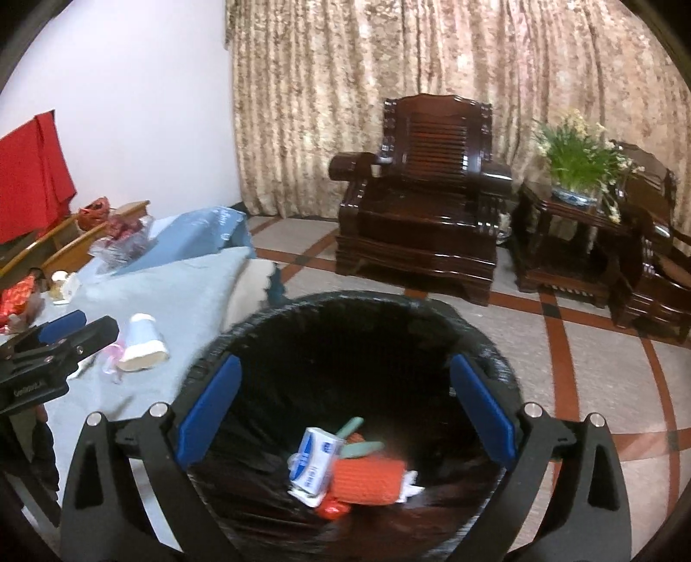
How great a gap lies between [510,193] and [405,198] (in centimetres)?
63.6

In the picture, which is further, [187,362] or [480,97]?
[480,97]

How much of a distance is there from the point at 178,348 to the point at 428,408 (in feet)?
1.10

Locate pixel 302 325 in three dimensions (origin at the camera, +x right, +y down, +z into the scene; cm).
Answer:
(-5.8, 5.5, 34.2)

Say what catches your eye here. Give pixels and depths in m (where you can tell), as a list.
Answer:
- tipped paper cup [143, 344]: 0.272 m
- table [182, 294]: 0.419 m
- black-lined bin [277, 329]: 0.328 m
- orange foam net [367, 480]

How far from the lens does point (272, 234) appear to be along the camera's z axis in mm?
2004

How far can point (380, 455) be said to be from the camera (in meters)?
0.35

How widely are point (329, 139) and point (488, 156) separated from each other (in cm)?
121.4

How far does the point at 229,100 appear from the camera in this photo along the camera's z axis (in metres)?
1.92

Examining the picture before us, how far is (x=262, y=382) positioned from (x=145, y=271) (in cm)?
41.6

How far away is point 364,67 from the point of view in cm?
142.3

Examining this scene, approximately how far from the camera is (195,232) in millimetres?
770

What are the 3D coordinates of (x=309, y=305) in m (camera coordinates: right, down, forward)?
(-0.048, 0.029, 0.340)

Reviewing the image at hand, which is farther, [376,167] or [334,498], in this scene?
[376,167]

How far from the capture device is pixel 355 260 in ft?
4.39

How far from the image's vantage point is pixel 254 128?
2.03 meters

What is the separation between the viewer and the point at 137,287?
446 millimetres
